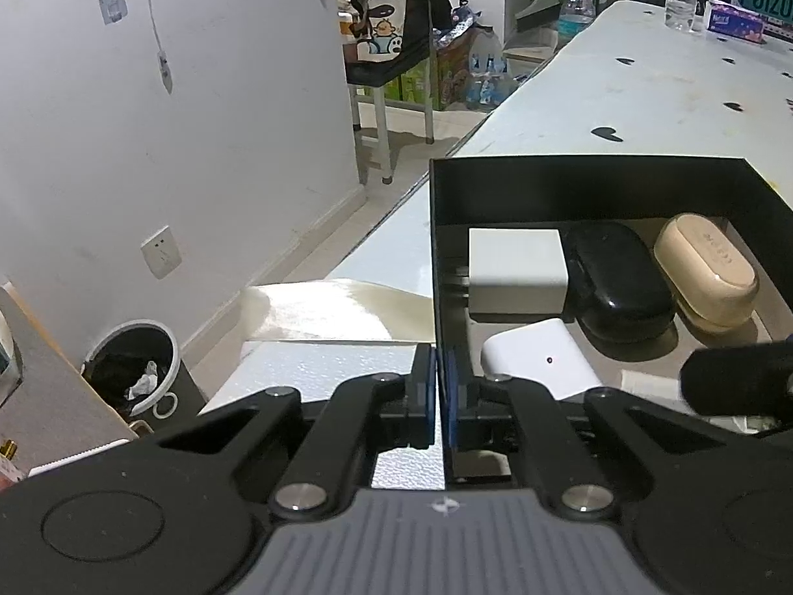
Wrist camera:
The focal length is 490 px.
(1) How far apart are the white block at (519, 271) and the purple tissue pack at (725, 18) in real space, point to point? Give it in centimetres.
Solution: The distance is about 87.2 cm.
(2) Ignore everything else; how wide is the white block at (519, 271)? Give it in centimetres.
Solution: Roughly 4.9 cm.
(3) Give me the depth of the white block at (519, 271). Give it in centimetres.
Solution: I'd estimate 24.1 cm.
